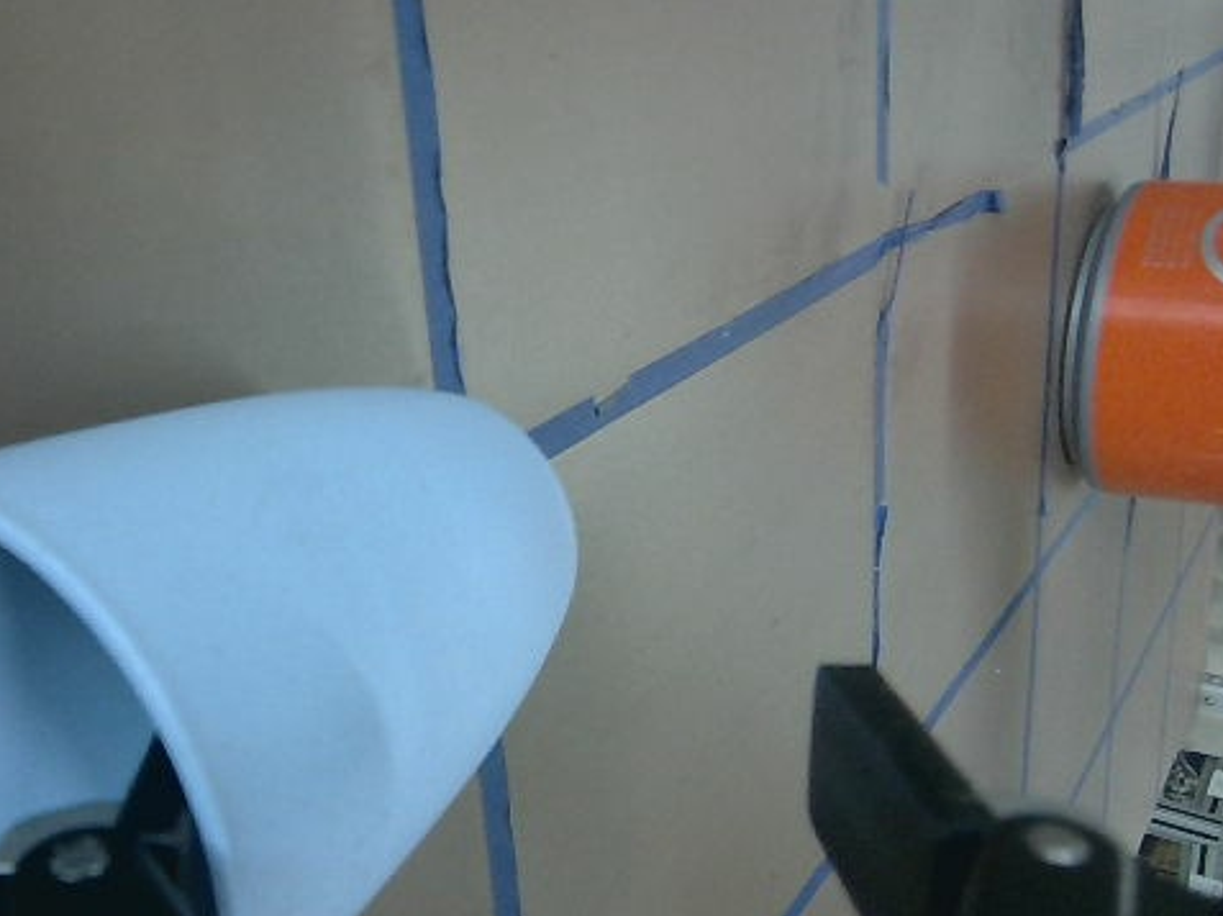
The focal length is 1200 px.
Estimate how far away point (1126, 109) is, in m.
0.690
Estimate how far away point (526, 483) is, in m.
0.189
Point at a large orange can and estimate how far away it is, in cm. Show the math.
Position in the image: (1152, 404)
Endpoints: (1153, 183), (1153, 493)
Span in the image = 493 - 183 = 310 px
Actual span: about 17.1 cm
Distance = focal length * actual span / span in the image = 1200 * 17.1 / 310 = 66.2 cm
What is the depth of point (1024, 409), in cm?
60.8
